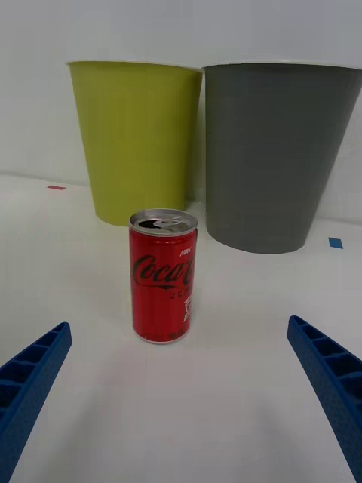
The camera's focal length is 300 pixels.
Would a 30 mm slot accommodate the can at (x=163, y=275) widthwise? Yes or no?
No
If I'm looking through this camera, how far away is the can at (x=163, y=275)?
217 mm
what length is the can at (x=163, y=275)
111 mm
